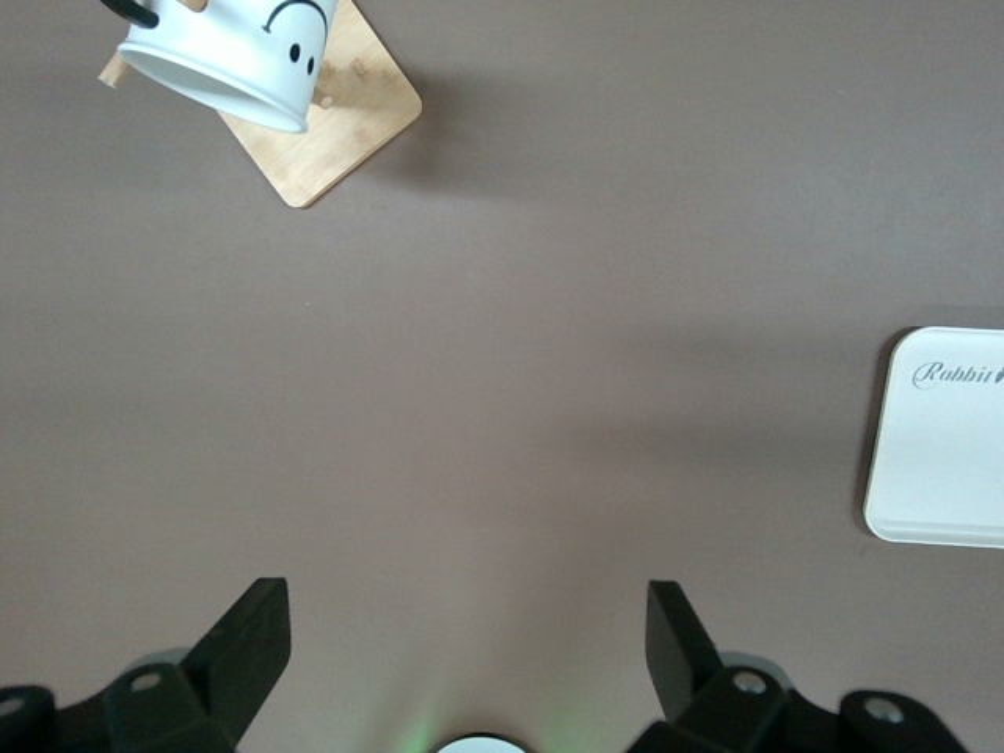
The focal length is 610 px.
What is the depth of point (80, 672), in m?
0.704
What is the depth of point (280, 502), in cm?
64.9
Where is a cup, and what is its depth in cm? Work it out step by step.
Location: (245, 58)
Endpoints: (132, 66), (320, 66)
Apparent size = 320 - 132 = 188 px
True size ≈ 9.4 cm
Depth = focal length * true size / apparent size = 610 * 9.4 / 188 = 30.5 cm
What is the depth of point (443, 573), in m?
0.656
